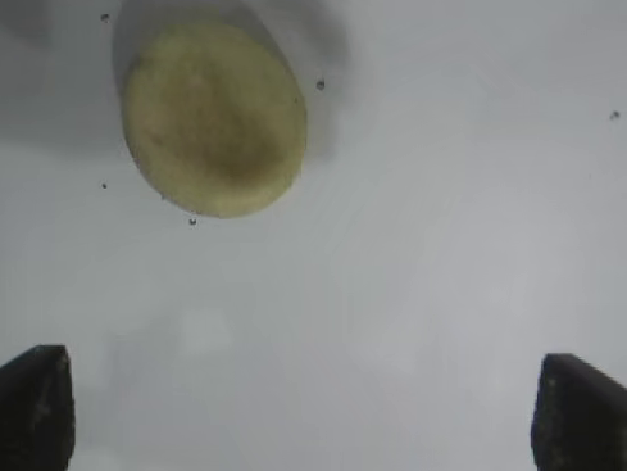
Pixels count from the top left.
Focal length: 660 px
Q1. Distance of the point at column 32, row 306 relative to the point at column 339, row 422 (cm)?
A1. 12.1

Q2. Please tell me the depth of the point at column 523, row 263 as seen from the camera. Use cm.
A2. 23.7

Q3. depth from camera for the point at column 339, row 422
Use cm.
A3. 25.1

